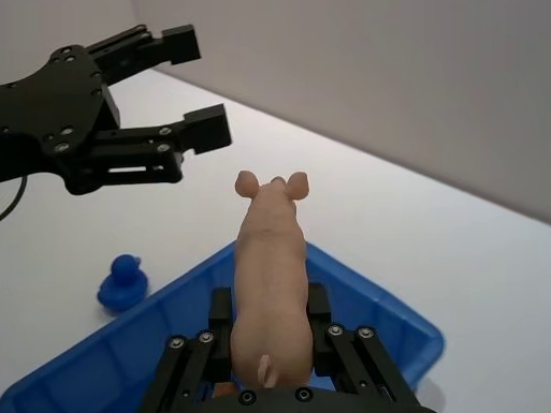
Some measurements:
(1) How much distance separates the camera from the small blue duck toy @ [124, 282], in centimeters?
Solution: 39.4 centimetres
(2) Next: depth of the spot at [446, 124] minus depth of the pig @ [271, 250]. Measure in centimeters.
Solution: 33.2 centimetres
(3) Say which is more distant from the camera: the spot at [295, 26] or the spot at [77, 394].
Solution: the spot at [295, 26]
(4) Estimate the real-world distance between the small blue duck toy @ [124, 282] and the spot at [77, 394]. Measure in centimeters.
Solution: 11.4 centimetres
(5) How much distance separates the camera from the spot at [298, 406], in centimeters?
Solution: 10.8 centimetres
